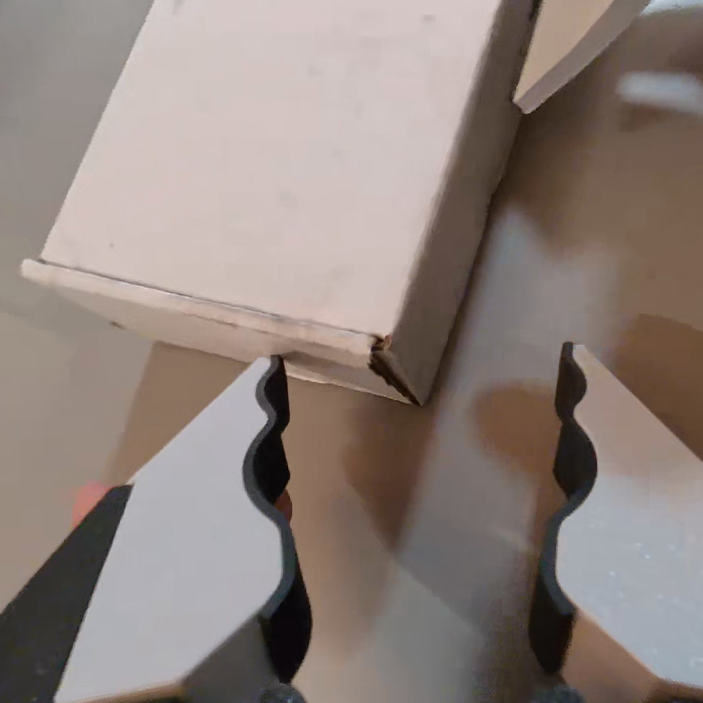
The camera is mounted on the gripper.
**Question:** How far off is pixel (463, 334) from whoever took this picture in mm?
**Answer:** about 174 mm

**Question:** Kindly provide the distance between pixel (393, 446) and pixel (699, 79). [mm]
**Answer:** about 157 mm

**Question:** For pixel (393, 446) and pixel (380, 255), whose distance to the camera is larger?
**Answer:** pixel (393, 446)

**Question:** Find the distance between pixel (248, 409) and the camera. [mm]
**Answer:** about 112 mm

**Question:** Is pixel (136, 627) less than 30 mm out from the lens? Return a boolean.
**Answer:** false

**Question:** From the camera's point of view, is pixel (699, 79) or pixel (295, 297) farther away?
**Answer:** pixel (699, 79)

